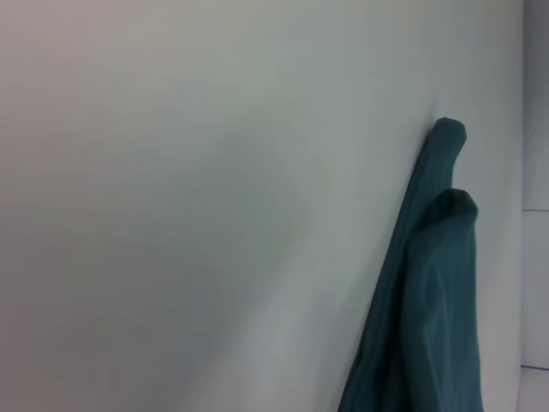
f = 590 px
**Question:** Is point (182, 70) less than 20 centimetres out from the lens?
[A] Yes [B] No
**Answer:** A

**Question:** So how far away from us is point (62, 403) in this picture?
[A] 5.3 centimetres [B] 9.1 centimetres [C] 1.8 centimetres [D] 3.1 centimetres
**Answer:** B

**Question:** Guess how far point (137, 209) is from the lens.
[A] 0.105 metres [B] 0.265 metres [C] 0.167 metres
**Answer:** A

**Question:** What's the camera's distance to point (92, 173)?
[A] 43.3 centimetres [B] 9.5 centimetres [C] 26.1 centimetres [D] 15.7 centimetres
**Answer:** B

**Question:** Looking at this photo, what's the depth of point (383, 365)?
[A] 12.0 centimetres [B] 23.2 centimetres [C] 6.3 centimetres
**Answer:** B

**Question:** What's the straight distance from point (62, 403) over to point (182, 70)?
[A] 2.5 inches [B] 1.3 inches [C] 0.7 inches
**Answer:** A

